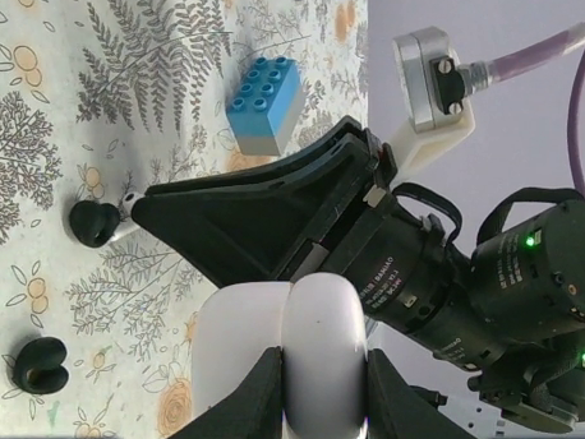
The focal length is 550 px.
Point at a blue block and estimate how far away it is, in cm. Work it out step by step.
Location: (265, 107)
Endpoints: (238, 91), (296, 120)
Apparent size = sqrt((296 - 238)^2 + (120 - 91)^2) = 65 px
True size: about 4.8 cm
Depth = focal length * true size / apparent size = 550 * 4.8 / 65 = 40.6 cm
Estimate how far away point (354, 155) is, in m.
0.244
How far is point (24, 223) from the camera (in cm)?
23.1
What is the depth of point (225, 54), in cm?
37.1
